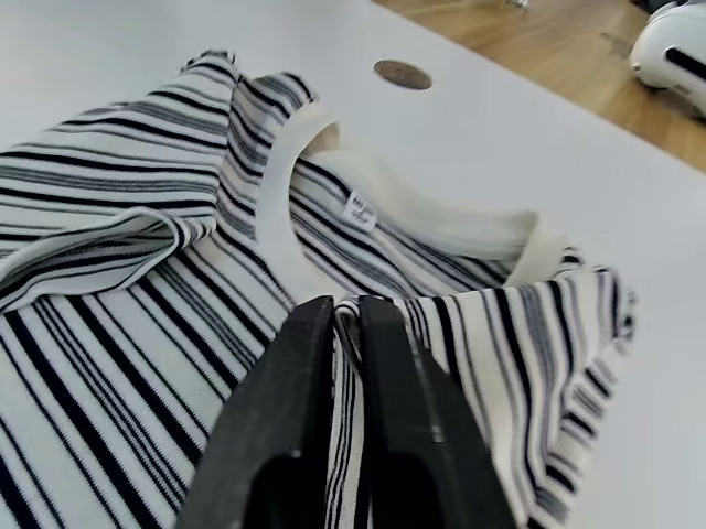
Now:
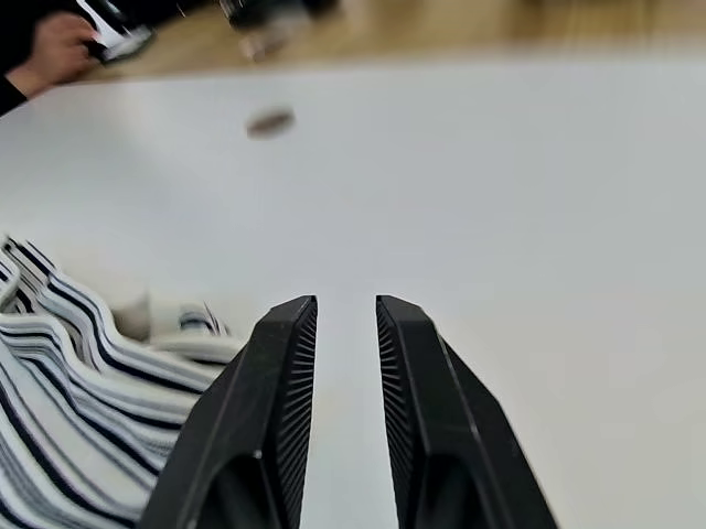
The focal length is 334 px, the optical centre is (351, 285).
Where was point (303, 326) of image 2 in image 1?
on the gripper
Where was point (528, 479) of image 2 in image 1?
on the gripper
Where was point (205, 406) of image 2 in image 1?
on the gripper
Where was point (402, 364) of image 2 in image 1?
on the gripper
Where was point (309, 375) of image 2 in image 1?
on the gripper
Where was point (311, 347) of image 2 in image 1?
on the gripper
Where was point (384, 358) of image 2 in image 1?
on the gripper
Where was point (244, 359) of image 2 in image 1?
on the gripper
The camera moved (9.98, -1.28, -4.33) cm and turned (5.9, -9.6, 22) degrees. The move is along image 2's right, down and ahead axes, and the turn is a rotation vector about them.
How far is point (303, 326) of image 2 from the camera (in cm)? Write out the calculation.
Match in image 1: it moves with the camera, so can't triangulate
Estimated depth ~ 7.9 cm
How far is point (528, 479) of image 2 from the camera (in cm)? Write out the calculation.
Match in image 1: it moves with the camera, so can't triangulate
Estimated depth ~ 5.4 cm
